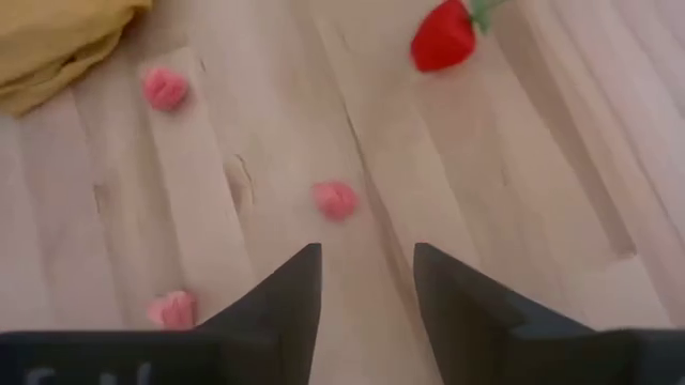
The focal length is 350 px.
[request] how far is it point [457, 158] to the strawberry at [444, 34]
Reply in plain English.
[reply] About 7.7 cm apart.
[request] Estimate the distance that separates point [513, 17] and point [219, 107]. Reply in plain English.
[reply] About 21.5 cm.
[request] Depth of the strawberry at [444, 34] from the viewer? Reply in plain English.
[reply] It's about 21.1 cm away.
